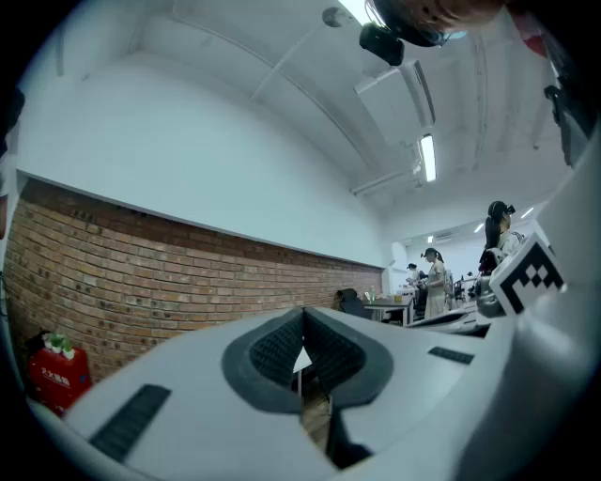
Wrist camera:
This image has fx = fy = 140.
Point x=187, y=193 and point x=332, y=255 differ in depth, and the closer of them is point x=187, y=193.
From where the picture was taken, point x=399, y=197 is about 334.1 centimetres away.
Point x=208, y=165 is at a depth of 80.4 centimetres.
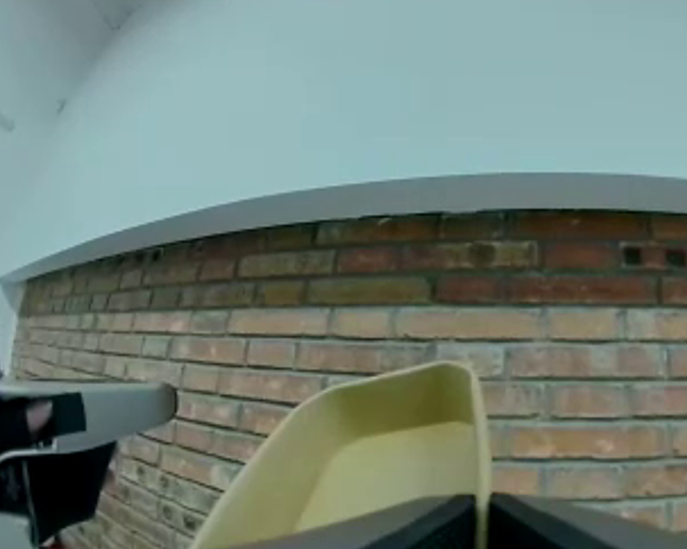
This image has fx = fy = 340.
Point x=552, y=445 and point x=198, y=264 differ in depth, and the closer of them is point x=552, y=445.
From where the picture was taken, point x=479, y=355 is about 45.6 centimetres away.
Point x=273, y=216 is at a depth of 63.6 centimetres.
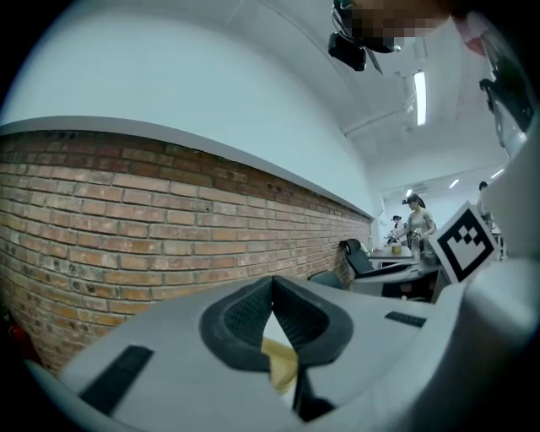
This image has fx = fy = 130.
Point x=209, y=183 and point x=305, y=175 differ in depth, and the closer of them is point x=209, y=183.
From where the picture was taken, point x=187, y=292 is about 39.6 centimetres away.
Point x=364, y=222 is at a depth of 223.4 centimetres.
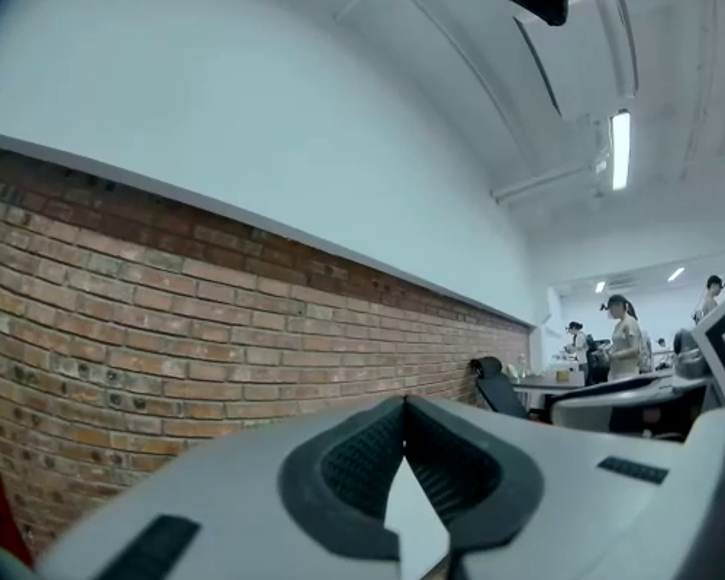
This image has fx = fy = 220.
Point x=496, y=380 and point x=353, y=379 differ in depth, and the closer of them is point x=353, y=379.
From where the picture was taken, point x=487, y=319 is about 176.0 centimetres away.
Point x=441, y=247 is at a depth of 117.6 centimetres.
